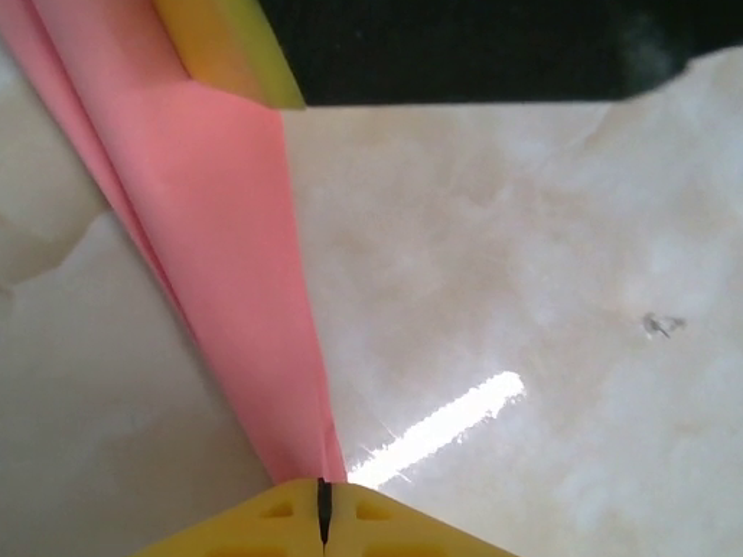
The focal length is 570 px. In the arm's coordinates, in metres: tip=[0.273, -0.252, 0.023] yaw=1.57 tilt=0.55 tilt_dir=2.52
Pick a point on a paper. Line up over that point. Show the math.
Paper: pixel (231, 244)
Spot straight below the gripper: (306, 493)
Gap right in the image ≈ -0.016 m
Gap up in the image ≈ 0.044 m
Image right, in the arm's axes = (cos(yaw), sin(yaw)) = (cos(1.57), sin(1.57)) = (0.001, 1.000)
Image up, in the arm's axes = (-sin(yaw), cos(yaw)) = (-1.000, 0.001)
Move = gap right × image right + gap up × image up = -0.016 × (0.001, 1.000) + 0.044 × (-1.000, 0.001) = (-0.044, -0.016) m
New position = tip + move = (0.273, -0.252) + (-0.044, -0.016) = (0.229, -0.268) m
Distance to move = √((-0.044)² + (-0.016)²) = 0.047 m
Lined up before the move (within 0.02 m)? 0.047 ≥ 0.02, so no
